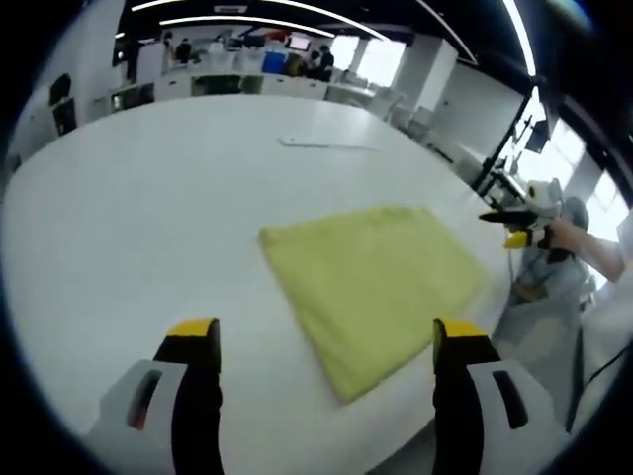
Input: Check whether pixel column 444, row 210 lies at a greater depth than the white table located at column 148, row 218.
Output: Yes
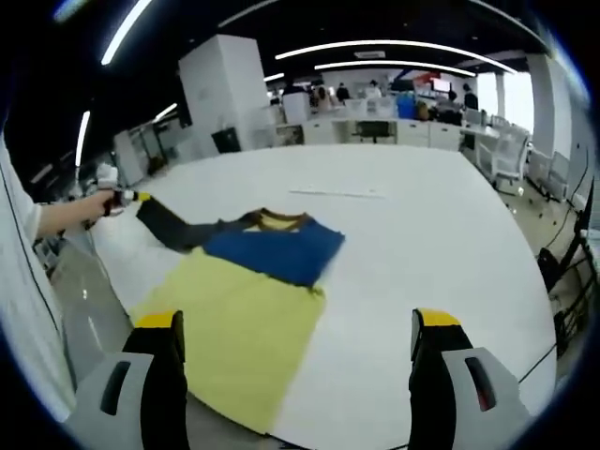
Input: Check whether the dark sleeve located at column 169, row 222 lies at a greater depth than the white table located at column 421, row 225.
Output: Yes
